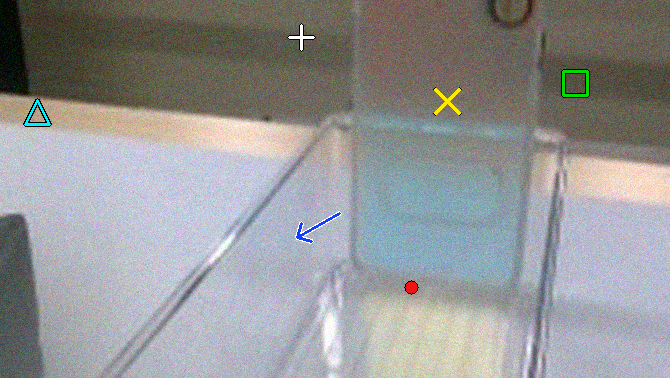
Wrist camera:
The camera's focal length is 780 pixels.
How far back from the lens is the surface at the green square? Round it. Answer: About 151 centimetres
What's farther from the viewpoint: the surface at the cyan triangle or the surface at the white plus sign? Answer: The surface at the white plus sign
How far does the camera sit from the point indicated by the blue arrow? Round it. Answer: About 30 centimetres
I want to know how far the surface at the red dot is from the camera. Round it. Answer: About 34 centimetres
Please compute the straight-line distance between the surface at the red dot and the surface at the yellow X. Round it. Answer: About 8 centimetres
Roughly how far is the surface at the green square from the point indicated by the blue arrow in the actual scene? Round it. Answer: About 132 centimetres
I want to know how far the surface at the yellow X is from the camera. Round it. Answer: About 31 centimetres
